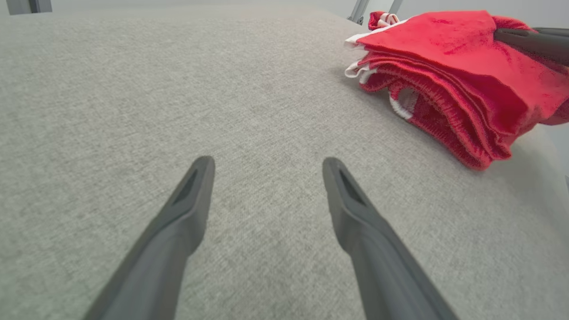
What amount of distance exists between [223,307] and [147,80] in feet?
0.475

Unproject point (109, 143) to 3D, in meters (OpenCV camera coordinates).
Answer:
(-0.084, -0.008, 0.137)

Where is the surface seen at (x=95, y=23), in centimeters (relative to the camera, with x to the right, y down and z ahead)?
(-15.4, -11.1, 22.4)

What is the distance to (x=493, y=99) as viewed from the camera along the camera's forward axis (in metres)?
0.203

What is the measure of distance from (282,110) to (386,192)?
0.084 meters

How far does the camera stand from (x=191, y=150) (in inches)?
5.81

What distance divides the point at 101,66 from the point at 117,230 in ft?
0.412

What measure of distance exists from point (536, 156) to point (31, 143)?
0.384 meters

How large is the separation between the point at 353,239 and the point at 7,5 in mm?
640

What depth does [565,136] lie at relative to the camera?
0.872m

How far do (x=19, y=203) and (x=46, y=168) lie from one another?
18 millimetres

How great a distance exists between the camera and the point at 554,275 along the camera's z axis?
0.557ft

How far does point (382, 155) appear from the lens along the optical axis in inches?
7.62

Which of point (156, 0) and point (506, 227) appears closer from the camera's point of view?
point (506, 227)

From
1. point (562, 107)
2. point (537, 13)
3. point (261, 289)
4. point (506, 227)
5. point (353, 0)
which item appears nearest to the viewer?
point (261, 289)

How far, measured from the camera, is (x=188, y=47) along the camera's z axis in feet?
0.746

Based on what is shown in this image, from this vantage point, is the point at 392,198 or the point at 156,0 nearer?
the point at 392,198

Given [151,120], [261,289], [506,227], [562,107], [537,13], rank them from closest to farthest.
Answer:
[261,289] < [151,120] < [506,227] < [562,107] < [537,13]

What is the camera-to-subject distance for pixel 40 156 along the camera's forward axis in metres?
0.123

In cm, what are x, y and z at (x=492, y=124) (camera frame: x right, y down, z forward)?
(14.8, -2.5, 20.4)

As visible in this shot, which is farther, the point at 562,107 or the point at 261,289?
the point at 562,107

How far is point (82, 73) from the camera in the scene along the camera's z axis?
17.0 centimetres

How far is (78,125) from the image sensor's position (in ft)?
0.461
